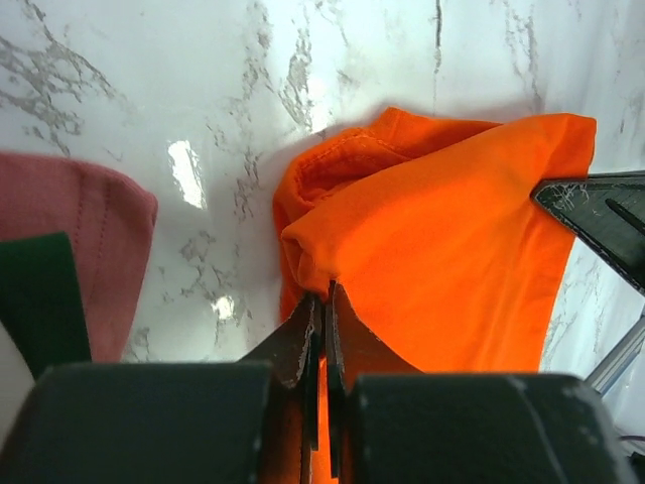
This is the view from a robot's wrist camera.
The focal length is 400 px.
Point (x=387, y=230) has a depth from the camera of 5.9 inches.
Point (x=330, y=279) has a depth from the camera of 5.3 inches.
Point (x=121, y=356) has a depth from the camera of 5.0 inches.
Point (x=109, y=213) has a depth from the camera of 4.3 inches.
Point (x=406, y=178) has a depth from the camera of 6.1 inches.
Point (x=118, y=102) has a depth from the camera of 4.1 inches.
